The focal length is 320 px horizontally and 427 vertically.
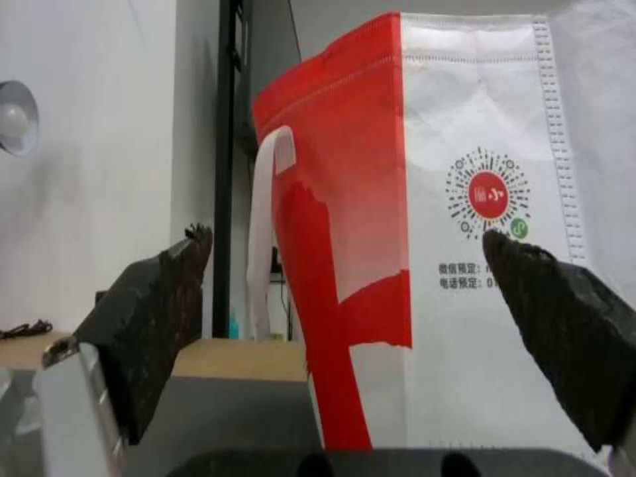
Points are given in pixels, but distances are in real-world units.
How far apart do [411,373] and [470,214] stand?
75 millimetres

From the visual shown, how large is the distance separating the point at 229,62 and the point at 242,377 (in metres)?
0.745

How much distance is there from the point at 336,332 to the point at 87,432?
0.162 m

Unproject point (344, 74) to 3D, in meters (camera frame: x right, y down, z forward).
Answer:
(0.017, -0.084, 0.220)

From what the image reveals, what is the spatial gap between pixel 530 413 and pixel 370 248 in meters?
0.107

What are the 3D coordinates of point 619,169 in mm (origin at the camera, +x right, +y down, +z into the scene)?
(171, -29, 184)

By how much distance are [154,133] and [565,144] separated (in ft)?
3.034

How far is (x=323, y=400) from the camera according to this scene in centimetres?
22.1

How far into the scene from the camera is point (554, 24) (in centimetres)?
20.4

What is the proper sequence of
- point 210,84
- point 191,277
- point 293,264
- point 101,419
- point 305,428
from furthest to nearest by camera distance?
point 210,84 → point 305,428 → point 293,264 → point 191,277 → point 101,419

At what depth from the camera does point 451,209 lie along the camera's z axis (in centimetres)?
18.5

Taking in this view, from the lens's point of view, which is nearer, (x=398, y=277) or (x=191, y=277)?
(x=191, y=277)

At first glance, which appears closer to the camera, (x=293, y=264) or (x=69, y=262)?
(x=293, y=264)

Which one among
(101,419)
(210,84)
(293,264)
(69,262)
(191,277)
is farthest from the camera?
(210,84)

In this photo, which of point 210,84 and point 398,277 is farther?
point 210,84

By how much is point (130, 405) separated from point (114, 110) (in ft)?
3.306

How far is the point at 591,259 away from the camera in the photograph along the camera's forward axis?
0.583ft

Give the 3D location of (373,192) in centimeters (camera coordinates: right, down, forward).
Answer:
(3.3, -2.1, 19.9)

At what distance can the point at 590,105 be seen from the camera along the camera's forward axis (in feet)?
0.627

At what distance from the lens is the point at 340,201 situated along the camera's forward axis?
0.214 meters

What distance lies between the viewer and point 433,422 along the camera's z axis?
0.174 m

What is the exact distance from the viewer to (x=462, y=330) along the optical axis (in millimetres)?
175

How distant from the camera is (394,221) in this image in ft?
0.622
